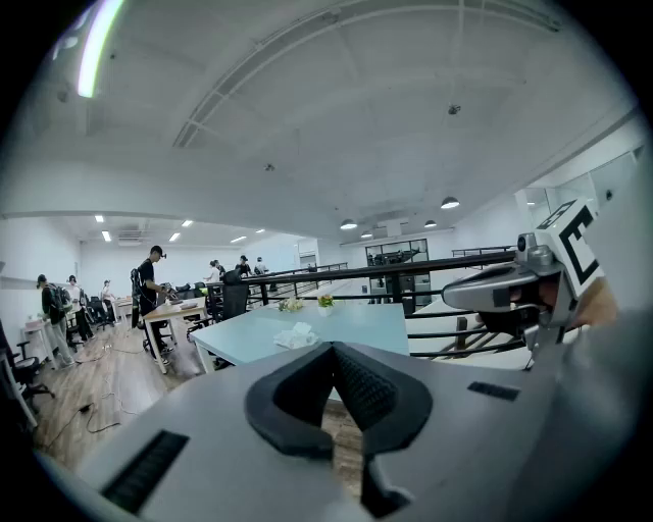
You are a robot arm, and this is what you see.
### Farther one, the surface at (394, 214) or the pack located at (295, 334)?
the surface at (394, 214)

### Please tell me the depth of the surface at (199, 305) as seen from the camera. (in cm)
166.8 cm

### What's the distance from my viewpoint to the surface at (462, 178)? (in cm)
346.9 cm

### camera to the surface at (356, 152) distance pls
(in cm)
292.4 cm

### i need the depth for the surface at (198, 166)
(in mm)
1960 mm

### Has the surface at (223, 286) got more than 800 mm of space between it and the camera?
yes

